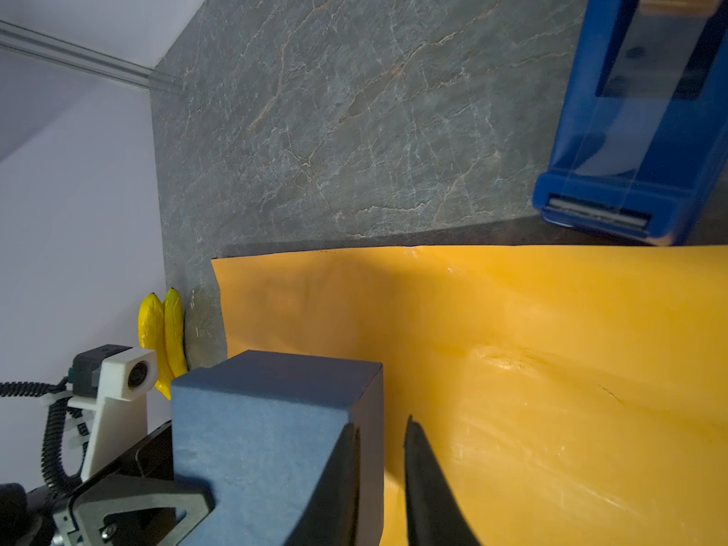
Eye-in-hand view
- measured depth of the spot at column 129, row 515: 22.2 centimetres
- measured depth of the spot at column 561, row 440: 17.9 centimetres
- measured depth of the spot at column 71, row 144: 61.3 centimetres
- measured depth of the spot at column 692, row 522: 14.3 centimetres
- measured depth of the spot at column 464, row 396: 22.0 centimetres
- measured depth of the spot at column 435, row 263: 21.7 centimetres
